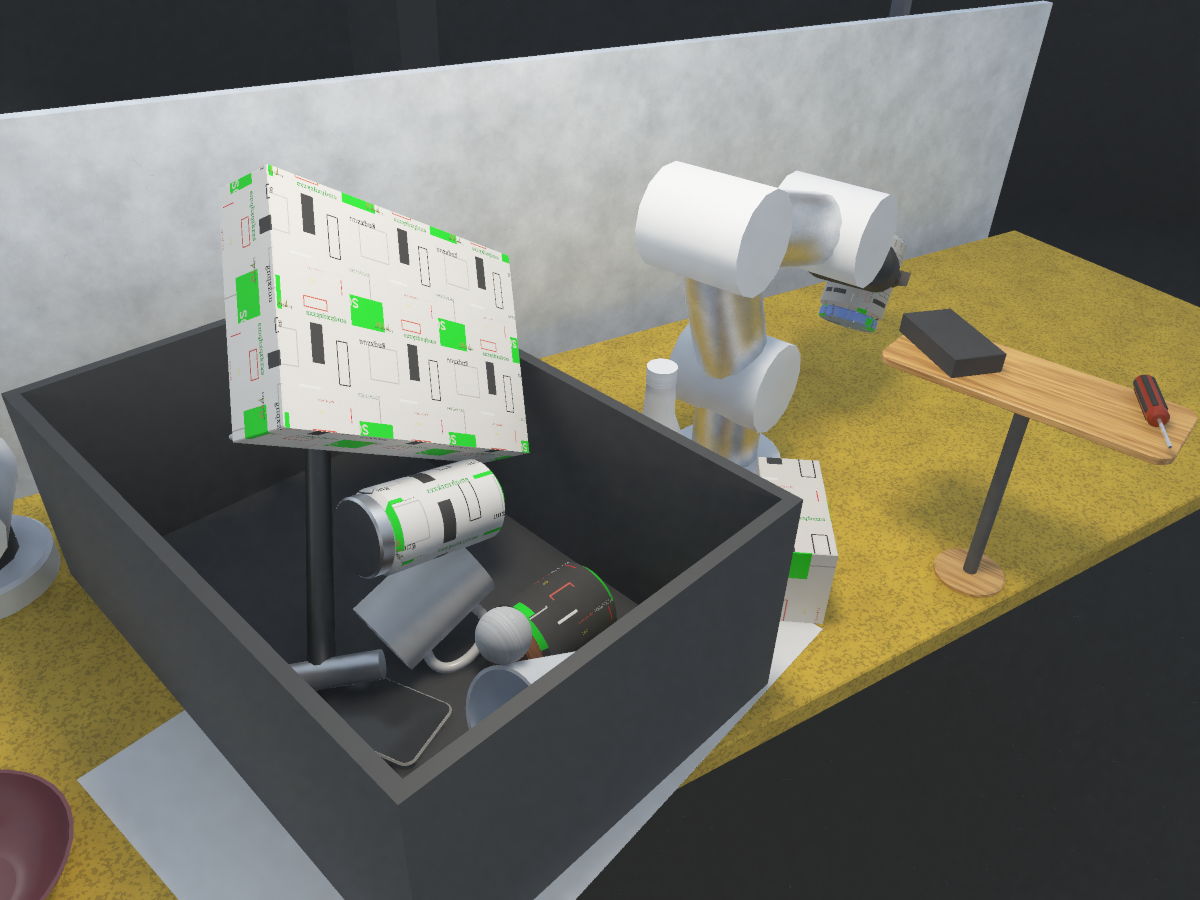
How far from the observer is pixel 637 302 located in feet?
5.00

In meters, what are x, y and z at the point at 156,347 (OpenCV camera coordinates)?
(-0.439, -0.101, 0.943)

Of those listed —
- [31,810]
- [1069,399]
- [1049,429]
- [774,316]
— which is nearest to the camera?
[31,810]

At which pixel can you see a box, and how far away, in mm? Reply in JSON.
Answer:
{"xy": [364, 328], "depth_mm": 754}

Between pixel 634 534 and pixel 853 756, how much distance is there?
1033 millimetres

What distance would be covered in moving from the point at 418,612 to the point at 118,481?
0.37m

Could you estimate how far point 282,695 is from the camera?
1.996 feet

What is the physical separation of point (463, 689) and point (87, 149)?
0.69 metres

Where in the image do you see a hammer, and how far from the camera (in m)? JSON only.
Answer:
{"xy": [321, 591], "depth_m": 0.878}

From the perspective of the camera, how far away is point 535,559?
3.371ft

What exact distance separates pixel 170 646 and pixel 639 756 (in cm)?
39.6

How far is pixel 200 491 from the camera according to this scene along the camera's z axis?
1.05 metres

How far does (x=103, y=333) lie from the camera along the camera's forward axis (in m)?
1.11

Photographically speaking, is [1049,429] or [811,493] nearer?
[811,493]

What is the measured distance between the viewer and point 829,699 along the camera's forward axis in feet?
2.97

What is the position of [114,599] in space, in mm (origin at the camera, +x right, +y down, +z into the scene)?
(-447, 138, 878)

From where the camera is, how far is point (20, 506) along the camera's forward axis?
1.08m

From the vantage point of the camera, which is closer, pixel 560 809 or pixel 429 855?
pixel 429 855

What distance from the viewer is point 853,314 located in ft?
4.21
